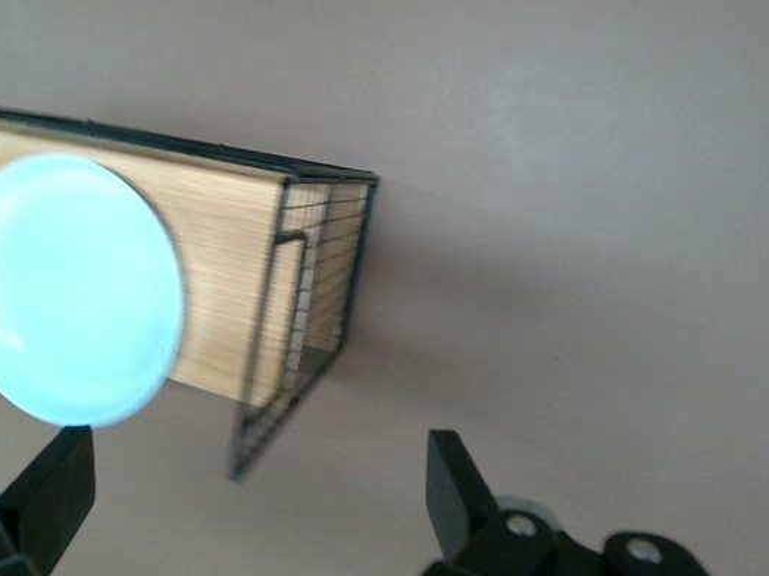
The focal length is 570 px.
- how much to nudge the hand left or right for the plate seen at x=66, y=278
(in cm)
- Left 15.1 cm
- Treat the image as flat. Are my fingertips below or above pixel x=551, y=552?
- Above
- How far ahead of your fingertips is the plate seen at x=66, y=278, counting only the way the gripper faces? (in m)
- 0.233 m
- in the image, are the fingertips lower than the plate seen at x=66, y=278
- Yes
